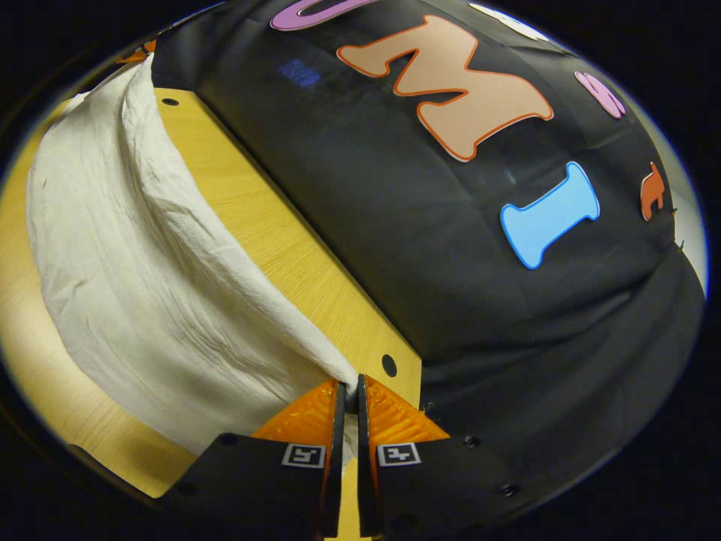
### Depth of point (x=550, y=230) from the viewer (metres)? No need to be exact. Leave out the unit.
0.40

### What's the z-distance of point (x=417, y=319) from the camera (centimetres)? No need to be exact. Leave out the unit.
56

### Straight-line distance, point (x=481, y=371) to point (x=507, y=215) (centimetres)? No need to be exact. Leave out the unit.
52

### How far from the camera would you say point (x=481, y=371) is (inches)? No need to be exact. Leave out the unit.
24

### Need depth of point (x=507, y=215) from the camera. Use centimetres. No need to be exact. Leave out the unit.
41

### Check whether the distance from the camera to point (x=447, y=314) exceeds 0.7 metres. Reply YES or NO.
NO

